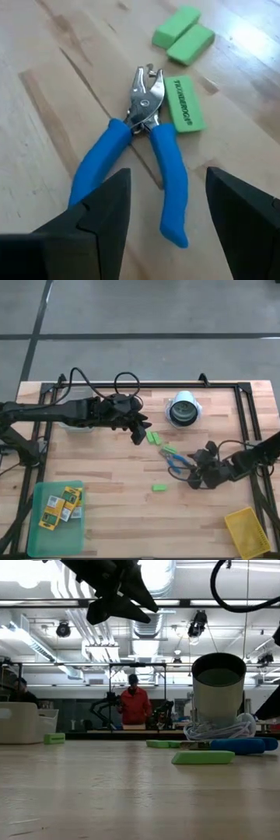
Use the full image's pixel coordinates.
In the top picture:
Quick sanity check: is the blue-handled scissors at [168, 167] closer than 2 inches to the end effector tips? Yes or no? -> Yes.
